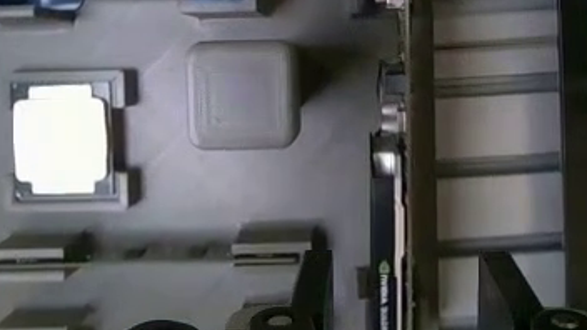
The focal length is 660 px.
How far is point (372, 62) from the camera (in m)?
0.312
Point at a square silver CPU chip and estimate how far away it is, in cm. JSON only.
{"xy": [69, 139], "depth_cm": 29.6}
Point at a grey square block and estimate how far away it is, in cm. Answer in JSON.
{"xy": [244, 94], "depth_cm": 17.1}
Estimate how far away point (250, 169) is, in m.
0.311
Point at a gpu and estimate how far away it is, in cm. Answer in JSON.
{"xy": [386, 247], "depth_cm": 23.9}
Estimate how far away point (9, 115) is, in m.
0.309
